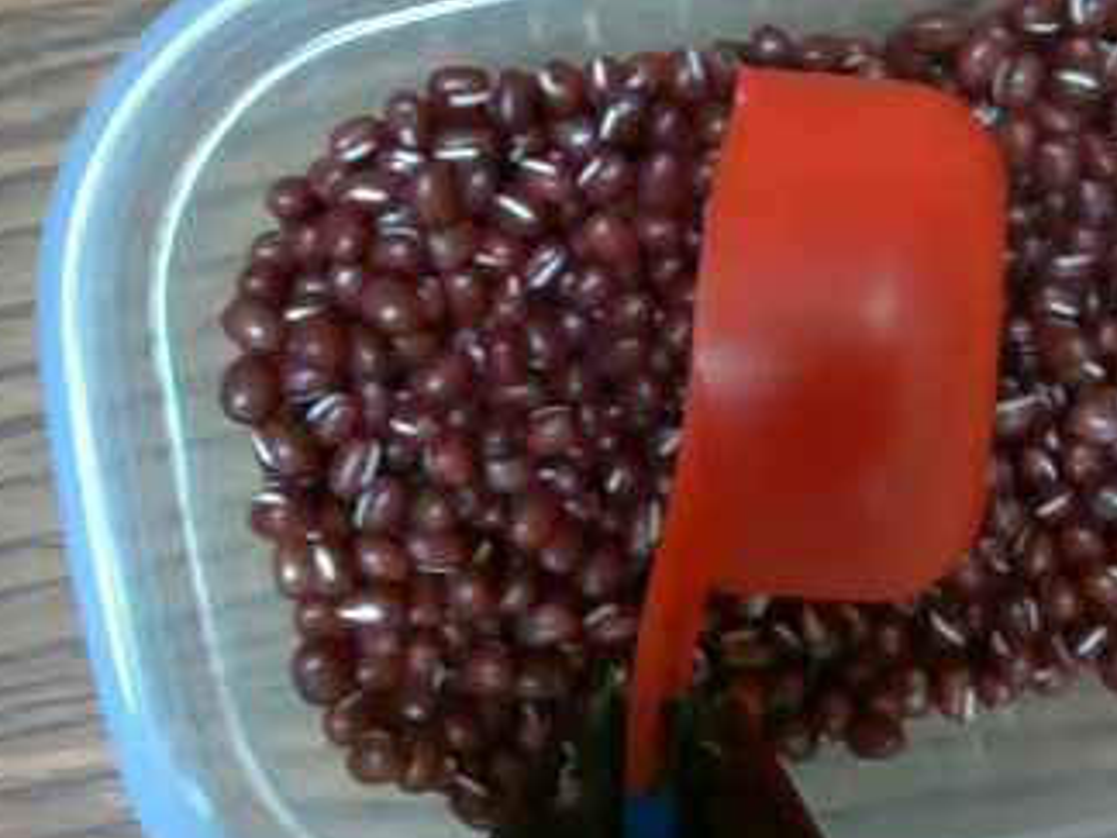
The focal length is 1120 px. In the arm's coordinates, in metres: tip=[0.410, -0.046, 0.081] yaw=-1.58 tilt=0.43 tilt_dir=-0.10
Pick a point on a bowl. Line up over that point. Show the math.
Bowl: pixel (1094, 825)
Spot straight below the gripper: (661, 552)
Gap right in the image ~ 0.071 m
Gap up in the image ~ -0.044 m
Image right, in the arm's axes = (cos(yaw), sin(yaw)) = (cos(-1.58), sin(-1.58)) = (-0.009, -1.000)
Image up, in the arm's axes = (-sin(yaw), cos(yaw)) = (1.000, -0.009)
Move = gap right * image right + gap up * image up = 0.071 * (-0.009, -1.000) + (-0.044) * (1.000, -0.009) = (-0.045, -0.071) m
Goal = tip + move = (0.410, -0.046) + (-0.045, -0.071) = (0.365, -0.117) m
Length of the move = sqrt((-0.045)**2 + (-0.071)**2) = 0.084 m
Lined up to begin with (within 0.02 m)? 0.084 >= 0.02, so no
